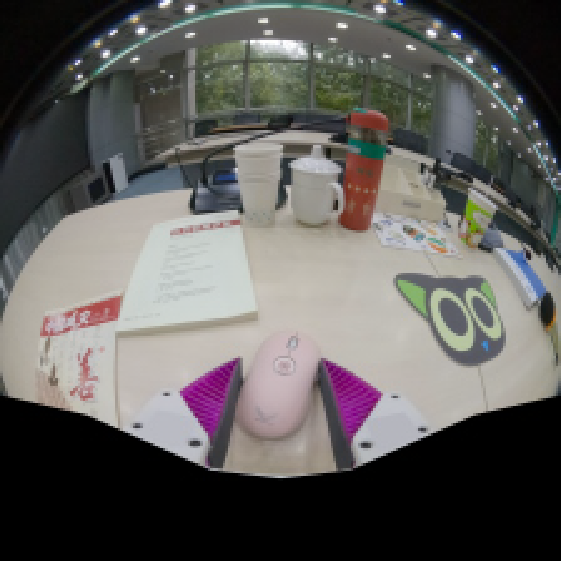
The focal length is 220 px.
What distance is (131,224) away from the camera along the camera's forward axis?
1.359ft

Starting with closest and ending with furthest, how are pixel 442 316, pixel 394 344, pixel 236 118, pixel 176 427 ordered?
pixel 176 427
pixel 394 344
pixel 442 316
pixel 236 118

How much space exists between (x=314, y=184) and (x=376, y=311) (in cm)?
21.2

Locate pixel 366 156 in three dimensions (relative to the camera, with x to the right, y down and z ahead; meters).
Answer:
(0.136, -0.195, 0.288)

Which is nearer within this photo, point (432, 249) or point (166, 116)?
point (432, 249)

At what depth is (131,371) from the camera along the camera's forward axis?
17.8 centimetres

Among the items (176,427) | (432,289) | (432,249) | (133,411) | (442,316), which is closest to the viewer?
(176,427)

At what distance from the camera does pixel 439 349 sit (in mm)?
202

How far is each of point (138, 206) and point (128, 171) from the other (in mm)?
4728

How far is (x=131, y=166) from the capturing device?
3507 mm

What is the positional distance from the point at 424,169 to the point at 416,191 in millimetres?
98

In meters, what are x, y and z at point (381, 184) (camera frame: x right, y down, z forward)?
(0.237, -0.225, 0.441)

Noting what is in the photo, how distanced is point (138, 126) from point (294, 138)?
4594mm

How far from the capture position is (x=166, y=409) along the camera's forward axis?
0.260ft

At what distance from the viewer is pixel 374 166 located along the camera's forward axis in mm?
297

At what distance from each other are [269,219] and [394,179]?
33.8 centimetres

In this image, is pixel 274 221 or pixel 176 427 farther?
pixel 274 221

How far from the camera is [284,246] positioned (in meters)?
0.340

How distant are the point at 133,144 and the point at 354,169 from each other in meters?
5.414

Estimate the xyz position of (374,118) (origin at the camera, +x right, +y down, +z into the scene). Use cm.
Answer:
(14.3, -24.6, 24.2)

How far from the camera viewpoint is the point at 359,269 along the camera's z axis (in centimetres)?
30.4

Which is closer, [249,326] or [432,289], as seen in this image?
[249,326]

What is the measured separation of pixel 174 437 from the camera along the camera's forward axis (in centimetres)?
6.1
